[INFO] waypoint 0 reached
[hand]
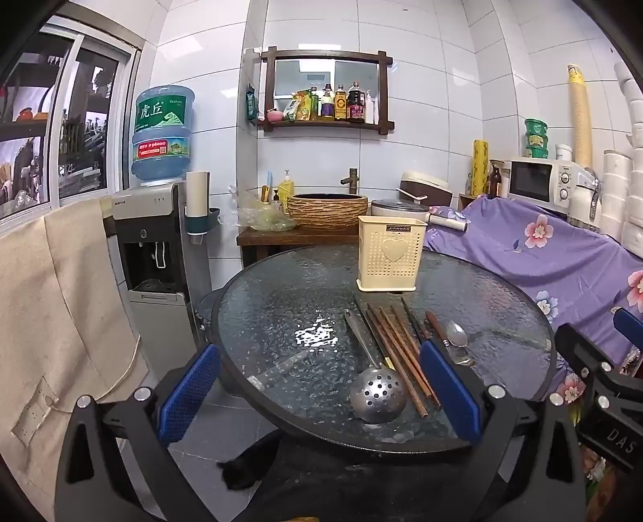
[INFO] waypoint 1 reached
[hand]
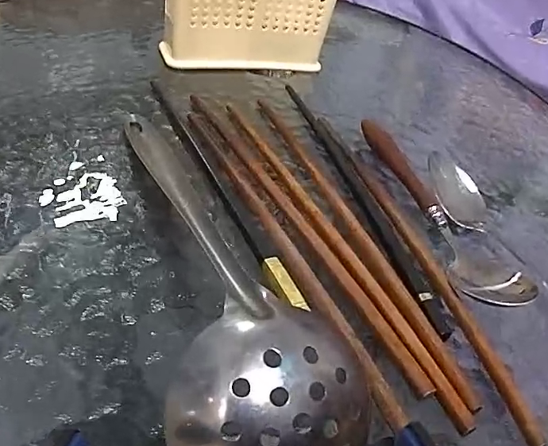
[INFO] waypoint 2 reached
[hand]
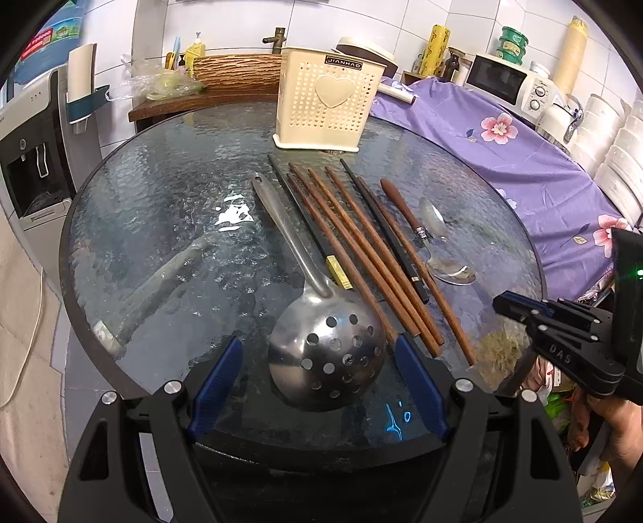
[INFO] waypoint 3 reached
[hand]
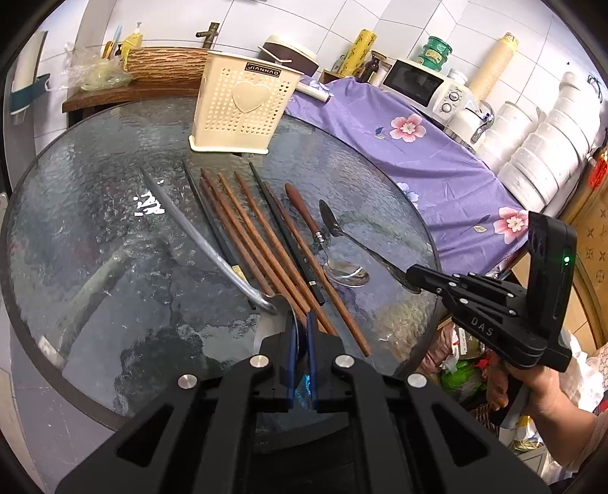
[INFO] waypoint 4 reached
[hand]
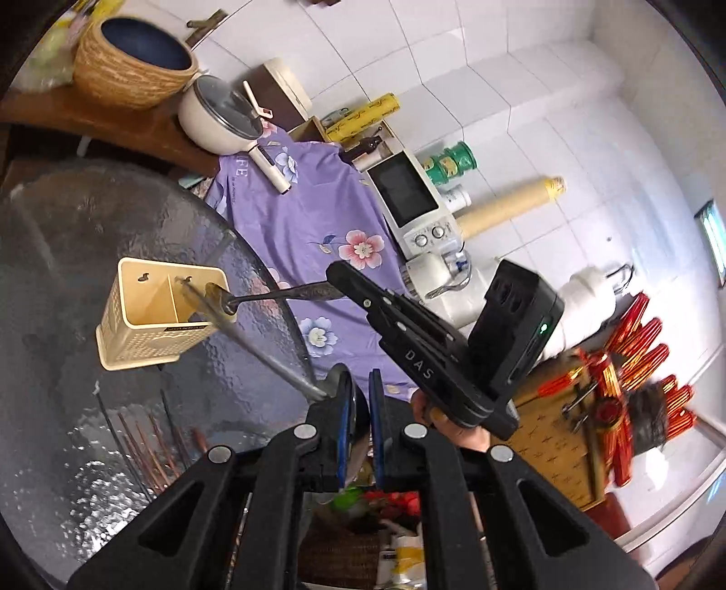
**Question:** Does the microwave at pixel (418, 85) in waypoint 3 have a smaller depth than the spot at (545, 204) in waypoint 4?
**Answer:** Yes.

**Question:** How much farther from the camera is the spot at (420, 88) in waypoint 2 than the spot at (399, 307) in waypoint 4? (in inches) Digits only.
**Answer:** 27.4

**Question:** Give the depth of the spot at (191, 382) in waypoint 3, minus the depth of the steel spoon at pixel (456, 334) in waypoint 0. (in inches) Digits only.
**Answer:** -11.6

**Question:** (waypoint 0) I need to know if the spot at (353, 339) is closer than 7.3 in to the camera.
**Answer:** No.

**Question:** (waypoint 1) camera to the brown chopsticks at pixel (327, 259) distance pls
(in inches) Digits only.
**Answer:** 8.6

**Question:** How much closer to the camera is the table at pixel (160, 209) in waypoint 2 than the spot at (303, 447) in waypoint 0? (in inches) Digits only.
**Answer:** 1.9

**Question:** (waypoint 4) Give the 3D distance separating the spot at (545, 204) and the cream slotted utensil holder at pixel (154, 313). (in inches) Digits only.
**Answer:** 61.2

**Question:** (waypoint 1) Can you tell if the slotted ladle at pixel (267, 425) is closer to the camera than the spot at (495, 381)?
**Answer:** Yes.

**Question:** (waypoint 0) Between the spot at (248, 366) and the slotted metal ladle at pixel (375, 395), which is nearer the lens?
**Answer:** slotted metal ladle at pixel (375, 395)

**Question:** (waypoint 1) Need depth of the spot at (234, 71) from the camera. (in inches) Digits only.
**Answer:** 15.5

